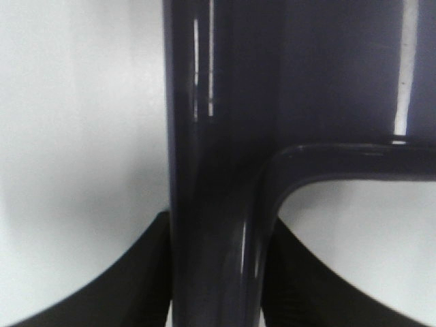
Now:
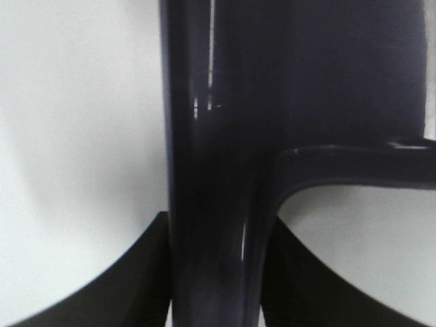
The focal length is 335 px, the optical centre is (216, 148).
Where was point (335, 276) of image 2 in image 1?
on the gripper
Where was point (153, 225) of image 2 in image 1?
on the gripper
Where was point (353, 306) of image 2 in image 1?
on the gripper
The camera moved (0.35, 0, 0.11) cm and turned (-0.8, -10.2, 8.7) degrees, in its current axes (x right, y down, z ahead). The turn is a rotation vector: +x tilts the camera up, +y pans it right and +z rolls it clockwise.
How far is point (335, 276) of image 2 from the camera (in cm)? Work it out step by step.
In image 1: it moves with the camera, so can't triangulate
Estimated depth ≈ 8.0 cm
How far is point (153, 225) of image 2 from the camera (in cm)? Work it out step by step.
In image 1: it moves with the camera, so can't triangulate
Estimated depth ≈ 10.4 cm
